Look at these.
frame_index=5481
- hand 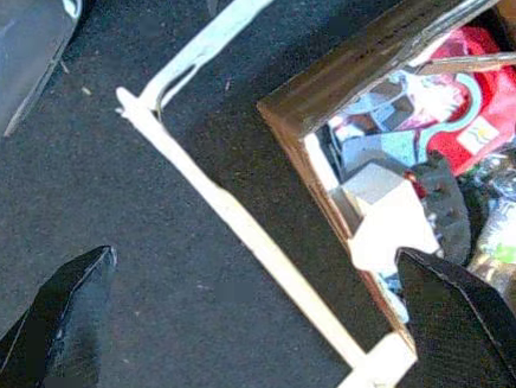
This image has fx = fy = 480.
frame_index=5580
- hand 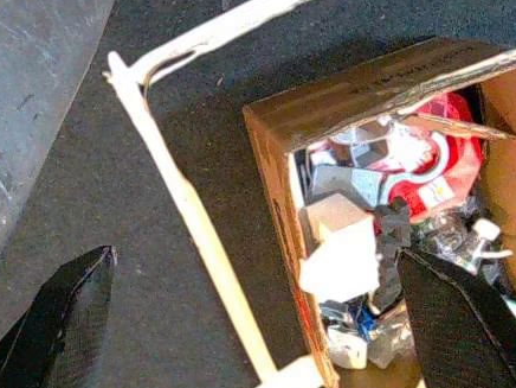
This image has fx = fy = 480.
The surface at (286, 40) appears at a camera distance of 55 centimetres.
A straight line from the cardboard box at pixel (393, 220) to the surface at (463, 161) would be 16 centimetres long.
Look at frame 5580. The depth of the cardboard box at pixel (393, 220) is 51 centimetres.
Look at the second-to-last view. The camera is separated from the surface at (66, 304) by 8 centimetres.
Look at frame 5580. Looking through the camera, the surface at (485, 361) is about 8 centimetres away.
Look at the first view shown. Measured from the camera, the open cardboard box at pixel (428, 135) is 56 centimetres away.
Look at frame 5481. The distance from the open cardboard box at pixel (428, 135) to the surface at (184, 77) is 29 centimetres.
